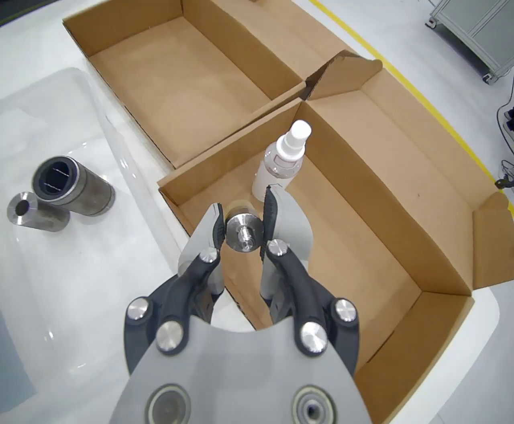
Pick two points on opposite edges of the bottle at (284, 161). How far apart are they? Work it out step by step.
Physical size ~ 3.6 cm
Edge pixels: (265, 153), (300, 168)
Size in the image = sqrt((300 - 265)**2 + (168 - 153)**2) = 38 px
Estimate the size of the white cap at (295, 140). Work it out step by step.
Physical size ~ 3.1 cm
Edge pixels: (283, 155), (309, 125)
Size in the image = sqrt((309 - 283)**2 + (155 - 125)**2) = 40 px
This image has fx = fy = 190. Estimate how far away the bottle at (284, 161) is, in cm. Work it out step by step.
Distance from the camera = focal length * physical size / size in the image = 190 * 3.6 / 38 = 18.0 cm
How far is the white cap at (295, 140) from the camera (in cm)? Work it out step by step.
Distance from the camera = focal length * physical size / size in the image = 190 * 3.1 / 40 = 14.7 cm
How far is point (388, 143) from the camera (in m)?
0.30
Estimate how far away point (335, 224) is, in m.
0.27
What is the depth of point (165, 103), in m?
0.30
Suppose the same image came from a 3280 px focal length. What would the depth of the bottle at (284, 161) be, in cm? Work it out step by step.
Distance from the camera = focal length * physical size / size in the image = 3280 * 3.6 / 38 = 310.7 cm
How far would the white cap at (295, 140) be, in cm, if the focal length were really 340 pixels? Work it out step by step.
Distance from the camera = focal length * physical size / size in the image = 340 * 3.1 / 40 = 26.4 cm
